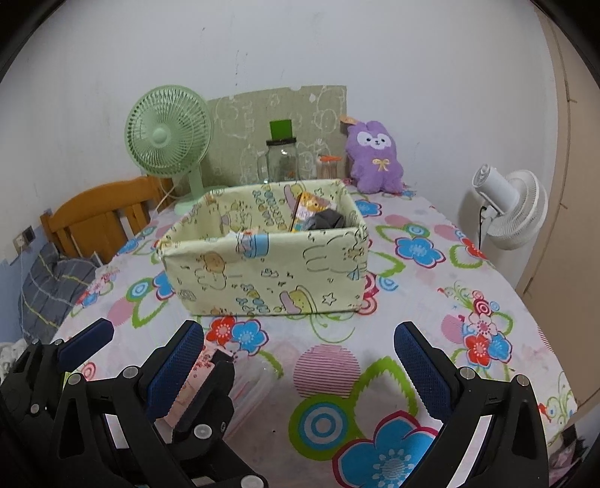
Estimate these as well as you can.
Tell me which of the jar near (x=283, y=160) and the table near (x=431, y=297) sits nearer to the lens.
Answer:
the table
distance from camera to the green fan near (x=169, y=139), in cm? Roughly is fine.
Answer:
37 centimeters
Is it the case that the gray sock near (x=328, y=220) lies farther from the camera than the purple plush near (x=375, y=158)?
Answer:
no
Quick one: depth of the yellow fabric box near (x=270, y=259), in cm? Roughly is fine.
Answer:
19 centimeters
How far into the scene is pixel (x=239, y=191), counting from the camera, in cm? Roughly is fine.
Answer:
30 centimeters
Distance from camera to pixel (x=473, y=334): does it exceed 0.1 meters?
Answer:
yes
